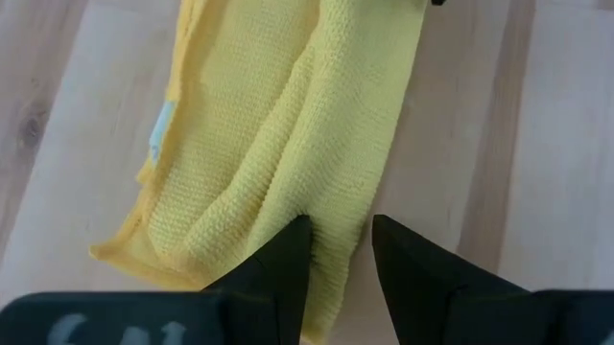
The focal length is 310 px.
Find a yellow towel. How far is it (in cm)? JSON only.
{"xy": [293, 66], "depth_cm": 12.1}
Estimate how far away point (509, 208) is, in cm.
10.4
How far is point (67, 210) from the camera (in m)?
0.128
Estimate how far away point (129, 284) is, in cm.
12.3
